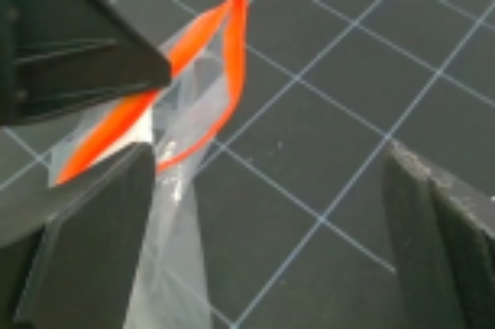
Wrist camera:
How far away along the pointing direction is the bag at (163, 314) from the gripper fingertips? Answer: About 3.4 centimetres
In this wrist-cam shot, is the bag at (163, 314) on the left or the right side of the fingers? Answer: Left
